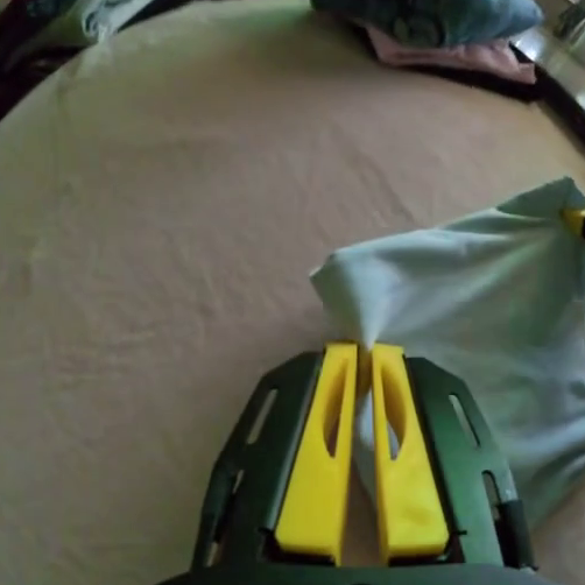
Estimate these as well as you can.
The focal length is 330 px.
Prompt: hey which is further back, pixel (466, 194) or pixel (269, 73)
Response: pixel (269, 73)

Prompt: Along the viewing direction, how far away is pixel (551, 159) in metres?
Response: ~0.410 m

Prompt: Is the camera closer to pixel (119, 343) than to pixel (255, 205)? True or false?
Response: true

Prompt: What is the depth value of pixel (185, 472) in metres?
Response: ~0.204 m

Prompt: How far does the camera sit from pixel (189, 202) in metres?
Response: ~0.303 m

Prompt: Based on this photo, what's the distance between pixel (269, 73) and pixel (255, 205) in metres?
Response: ~0.238 m

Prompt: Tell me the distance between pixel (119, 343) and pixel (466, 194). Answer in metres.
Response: ~0.382 m

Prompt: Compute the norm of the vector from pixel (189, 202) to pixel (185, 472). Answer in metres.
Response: ~0.230 m

